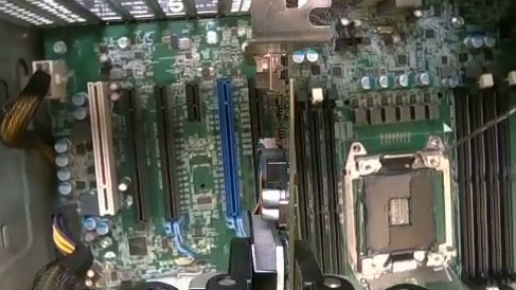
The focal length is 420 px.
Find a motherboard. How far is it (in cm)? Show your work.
Location: (170, 121)
Endpoints: (56, 167), (513, 147)
Apparent size = √((513 - 56)² + (167 - 147)²) = 457 px
Actual size ≈ 31.2 cm
Distance from the camera = focal length × actual size / apparent size = 420 × 31.2 / 457 = 28.7 cm
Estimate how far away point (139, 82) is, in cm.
27.7
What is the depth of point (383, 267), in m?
0.286
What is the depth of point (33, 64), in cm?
25.1
